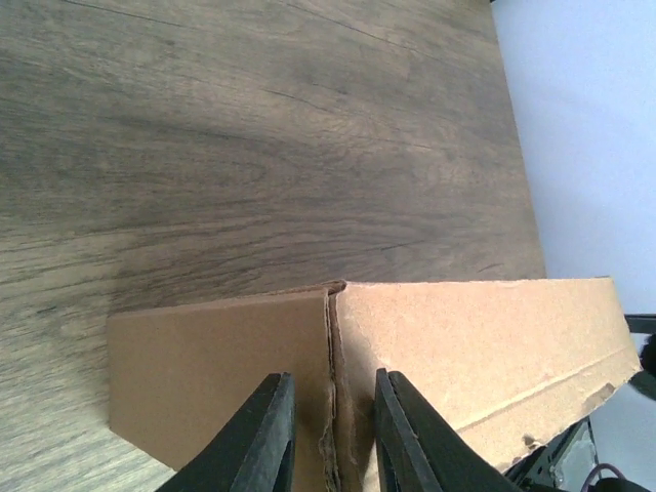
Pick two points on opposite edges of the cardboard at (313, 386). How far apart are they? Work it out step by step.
Actual span ≈ 28.2 cm
Opposite edges: (110, 389), (622, 383)
Span in pixels = √((622 − 110)² + (389 − 383)²) = 512 px
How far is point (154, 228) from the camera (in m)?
0.246
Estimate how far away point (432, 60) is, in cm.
51.9
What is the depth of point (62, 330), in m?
0.206
